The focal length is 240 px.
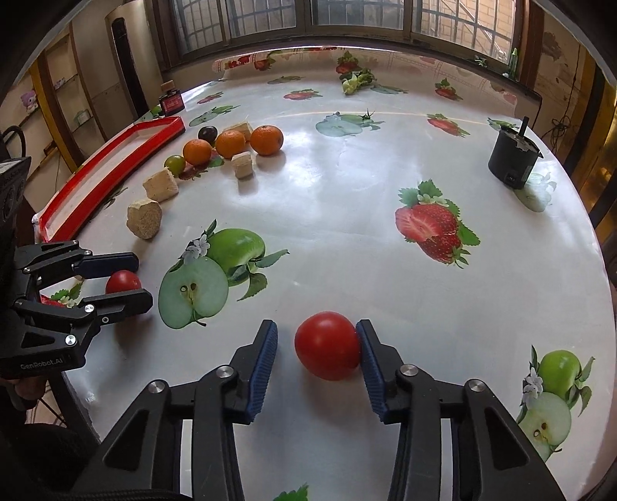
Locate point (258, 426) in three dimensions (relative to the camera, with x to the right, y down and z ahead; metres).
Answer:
(-0.029, 0.085, 0.102)

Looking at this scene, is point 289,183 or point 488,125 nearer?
point 289,183

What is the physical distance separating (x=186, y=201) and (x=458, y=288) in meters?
0.246

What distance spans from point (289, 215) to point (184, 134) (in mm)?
302

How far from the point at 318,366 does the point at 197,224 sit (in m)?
0.155

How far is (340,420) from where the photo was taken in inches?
4.05

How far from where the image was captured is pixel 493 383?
0.335ft

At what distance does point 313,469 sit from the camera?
8.8cm

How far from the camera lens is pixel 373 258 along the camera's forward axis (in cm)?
15.7

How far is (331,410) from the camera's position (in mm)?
106

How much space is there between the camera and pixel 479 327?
0.404ft

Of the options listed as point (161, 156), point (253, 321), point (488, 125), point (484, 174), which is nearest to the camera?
point (253, 321)

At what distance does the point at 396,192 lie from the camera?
19.5 centimetres

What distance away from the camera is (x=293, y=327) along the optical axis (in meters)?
0.134

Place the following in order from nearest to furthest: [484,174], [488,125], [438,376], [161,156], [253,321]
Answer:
[438,376] → [253,321] → [484,174] → [161,156] → [488,125]

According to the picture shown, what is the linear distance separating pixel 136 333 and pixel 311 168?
209mm

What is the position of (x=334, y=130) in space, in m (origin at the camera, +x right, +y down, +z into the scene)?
(0.025, -0.172, 0.267)

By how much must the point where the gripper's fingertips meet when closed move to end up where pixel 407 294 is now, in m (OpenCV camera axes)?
(0.057, -0.018, 0.012)

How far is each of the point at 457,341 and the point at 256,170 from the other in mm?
228

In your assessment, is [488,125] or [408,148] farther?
[488,125]

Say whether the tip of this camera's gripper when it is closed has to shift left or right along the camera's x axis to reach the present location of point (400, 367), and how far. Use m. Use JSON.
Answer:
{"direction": "right", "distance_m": 0.031}

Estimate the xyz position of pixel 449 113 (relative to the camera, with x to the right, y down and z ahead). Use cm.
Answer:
(25.8, -28.9, 33.0)

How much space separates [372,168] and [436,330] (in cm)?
16.2

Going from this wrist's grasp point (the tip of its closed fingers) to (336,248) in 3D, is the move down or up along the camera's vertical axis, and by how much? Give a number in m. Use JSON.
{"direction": "up", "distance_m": 0.048}

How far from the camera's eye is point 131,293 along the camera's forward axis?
121mm

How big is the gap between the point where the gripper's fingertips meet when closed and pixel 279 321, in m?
0.023

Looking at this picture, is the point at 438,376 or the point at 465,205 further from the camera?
the point at 465,205
